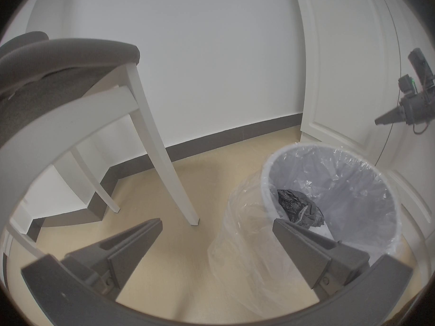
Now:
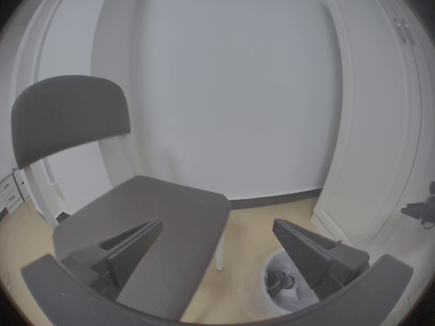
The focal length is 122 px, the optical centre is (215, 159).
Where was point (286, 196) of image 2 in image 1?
[265, 124]
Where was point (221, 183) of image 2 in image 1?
[178, 117]
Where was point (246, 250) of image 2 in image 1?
[228, 190]
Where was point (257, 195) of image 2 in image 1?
[229, 126]
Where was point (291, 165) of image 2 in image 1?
[260, 82]
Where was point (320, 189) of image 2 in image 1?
[300, 114]
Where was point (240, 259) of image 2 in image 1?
[223, 203]
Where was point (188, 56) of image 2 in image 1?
out of view
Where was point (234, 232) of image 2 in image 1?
[209, 173]
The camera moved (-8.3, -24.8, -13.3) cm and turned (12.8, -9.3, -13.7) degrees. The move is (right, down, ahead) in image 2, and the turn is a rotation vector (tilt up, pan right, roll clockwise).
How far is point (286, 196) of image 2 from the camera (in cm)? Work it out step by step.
Match in image 1: (265, 124)
Lens distortion: too large to triangulate
Estimated depth ≈ 81.4 cm
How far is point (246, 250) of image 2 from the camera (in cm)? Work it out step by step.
Match in image 1: (228, 190)
Lens distortion: too large to triangulate
Estimated depth ≈ 53.9 cm
